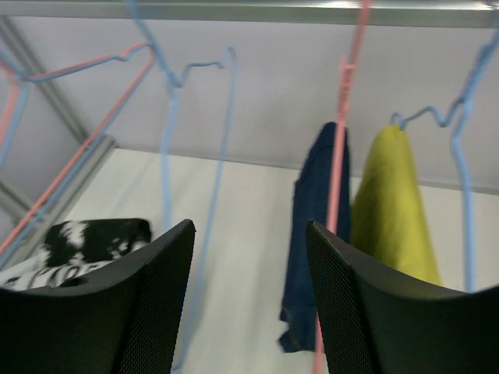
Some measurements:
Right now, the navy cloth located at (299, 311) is 15.6 centimetres from the gripper tips.
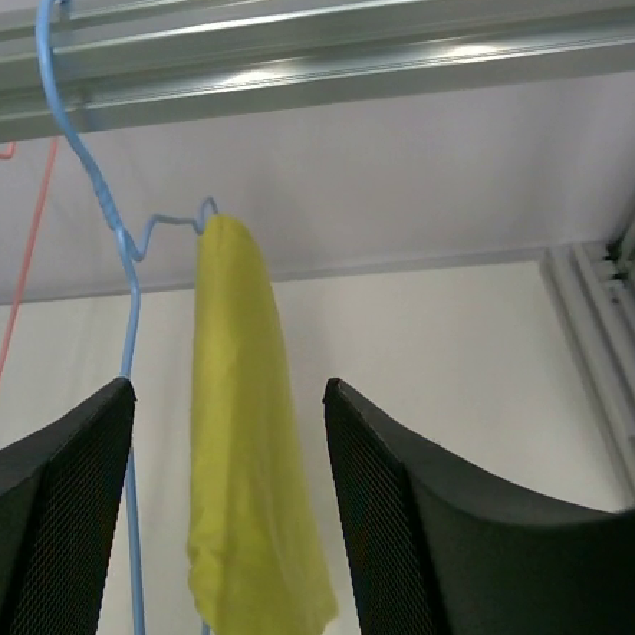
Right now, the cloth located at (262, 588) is 15.6 centimetres from the gripper tips.
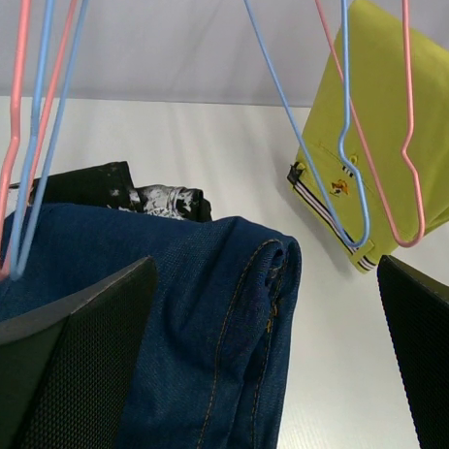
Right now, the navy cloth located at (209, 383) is 16.6 centimetres from the gripper tips.
